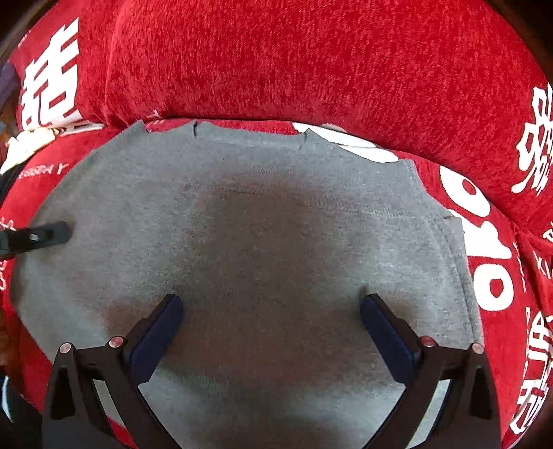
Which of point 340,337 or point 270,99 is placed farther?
point 270,99

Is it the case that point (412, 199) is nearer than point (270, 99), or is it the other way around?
point (412, 199)

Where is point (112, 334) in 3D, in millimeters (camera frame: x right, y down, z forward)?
(-98, 61, 94)

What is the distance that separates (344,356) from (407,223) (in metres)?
0.113

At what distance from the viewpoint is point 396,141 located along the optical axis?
19.3cm

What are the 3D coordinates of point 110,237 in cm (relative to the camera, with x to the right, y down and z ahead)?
(-12.5, 0.1, 13.2)

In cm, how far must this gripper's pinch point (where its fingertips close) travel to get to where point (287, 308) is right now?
1.9

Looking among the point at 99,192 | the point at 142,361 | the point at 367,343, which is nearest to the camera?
the point at 142,361

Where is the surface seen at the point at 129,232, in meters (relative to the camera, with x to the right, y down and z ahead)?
(-0.106, -0.002, 0.134)

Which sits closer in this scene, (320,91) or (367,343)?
(367,343)

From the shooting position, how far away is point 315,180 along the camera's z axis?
175 millimetres

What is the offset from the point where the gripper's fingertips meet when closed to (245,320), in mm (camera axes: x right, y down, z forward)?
(-15, 9, -23)

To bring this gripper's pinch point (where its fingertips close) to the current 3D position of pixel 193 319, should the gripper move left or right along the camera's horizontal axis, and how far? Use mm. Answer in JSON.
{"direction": "left", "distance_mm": 44}

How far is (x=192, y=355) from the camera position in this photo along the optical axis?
0.310ft

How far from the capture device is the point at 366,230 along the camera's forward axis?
0.142m

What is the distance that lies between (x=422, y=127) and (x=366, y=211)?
0.129 m

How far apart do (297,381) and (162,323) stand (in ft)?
0.237

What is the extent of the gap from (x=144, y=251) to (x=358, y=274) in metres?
0.140

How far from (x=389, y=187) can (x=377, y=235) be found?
6.2 cm

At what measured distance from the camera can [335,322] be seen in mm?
108

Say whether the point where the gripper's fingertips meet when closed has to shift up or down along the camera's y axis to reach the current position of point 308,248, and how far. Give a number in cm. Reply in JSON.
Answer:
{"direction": "up", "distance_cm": 2.9}

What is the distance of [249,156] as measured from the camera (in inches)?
7.61

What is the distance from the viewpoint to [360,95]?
0.159m

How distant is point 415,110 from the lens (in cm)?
14.8

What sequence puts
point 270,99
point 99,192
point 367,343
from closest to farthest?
point 367,343 → point 99,192 → point 270,99

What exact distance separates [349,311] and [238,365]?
0.221 ft

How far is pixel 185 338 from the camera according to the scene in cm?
9.9
